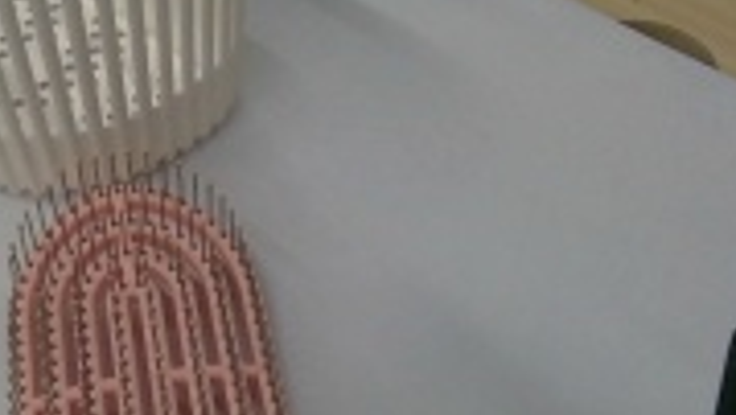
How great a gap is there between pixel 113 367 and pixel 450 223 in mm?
111

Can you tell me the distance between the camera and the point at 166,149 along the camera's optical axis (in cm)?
27.5

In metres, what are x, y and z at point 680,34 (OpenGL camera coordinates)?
(0.113, 0.064, -0.371)

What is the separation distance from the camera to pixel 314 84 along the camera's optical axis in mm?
314

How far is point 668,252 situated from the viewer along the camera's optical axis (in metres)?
0.28

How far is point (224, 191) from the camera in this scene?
0.923 feet

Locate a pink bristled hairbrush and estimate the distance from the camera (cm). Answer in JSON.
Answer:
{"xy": [150, 388], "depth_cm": 22.5}

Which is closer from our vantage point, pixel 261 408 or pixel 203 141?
pixel 261 408

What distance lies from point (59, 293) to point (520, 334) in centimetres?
12.8

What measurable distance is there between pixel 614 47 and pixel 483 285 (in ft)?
0.38

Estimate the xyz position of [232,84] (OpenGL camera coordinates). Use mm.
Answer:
(-44, 39, -286)

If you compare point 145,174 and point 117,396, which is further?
point 145,174

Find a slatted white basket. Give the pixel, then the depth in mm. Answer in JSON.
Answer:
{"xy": [18, 18], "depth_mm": 216}

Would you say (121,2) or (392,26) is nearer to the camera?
(121,2)

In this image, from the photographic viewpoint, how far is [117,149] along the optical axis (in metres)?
0.26

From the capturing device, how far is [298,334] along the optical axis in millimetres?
251

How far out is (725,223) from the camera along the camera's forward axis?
0.951ft

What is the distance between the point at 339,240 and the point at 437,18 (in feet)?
0.35

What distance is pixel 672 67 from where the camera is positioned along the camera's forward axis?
332 millimetres
